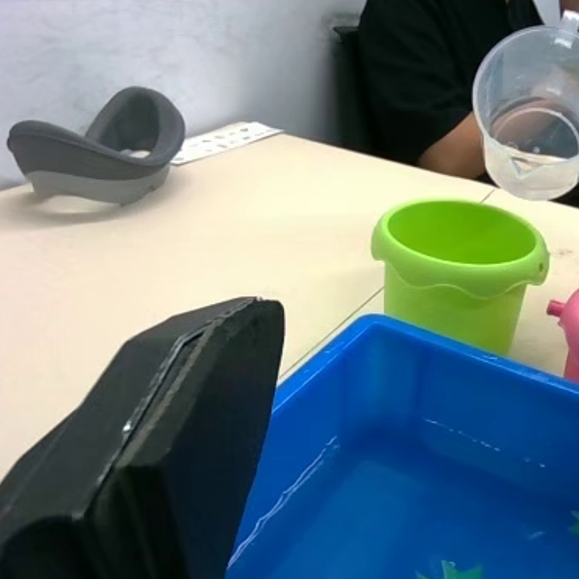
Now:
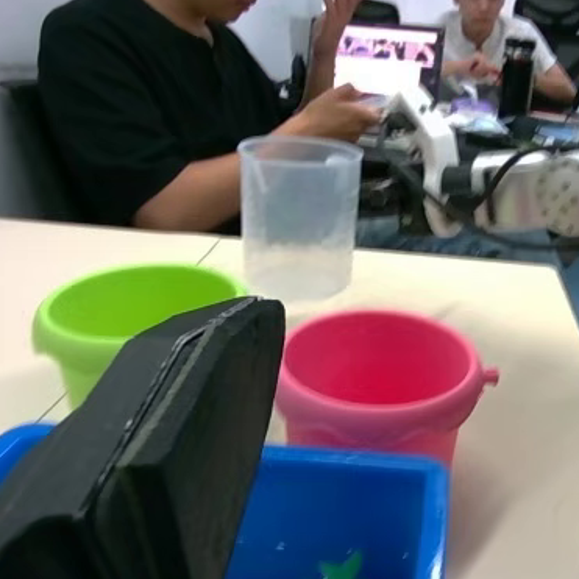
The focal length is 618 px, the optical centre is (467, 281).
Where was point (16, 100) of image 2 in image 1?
[343, 44]
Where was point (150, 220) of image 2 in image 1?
[433, 163]
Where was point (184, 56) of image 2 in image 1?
[485, 14]
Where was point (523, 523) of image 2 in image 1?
out of view
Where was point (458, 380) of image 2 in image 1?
out of view
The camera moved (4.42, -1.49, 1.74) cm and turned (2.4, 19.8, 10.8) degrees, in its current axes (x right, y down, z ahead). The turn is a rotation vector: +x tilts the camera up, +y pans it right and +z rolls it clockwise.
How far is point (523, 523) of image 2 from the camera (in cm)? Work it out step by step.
In image 1: out of view, so can't triangulate
Depth by eye ≈ 36.3 cm
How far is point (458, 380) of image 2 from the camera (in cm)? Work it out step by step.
In image 1: out of view, so can't triangulate
Depth by eye ≈ 38.2 cm
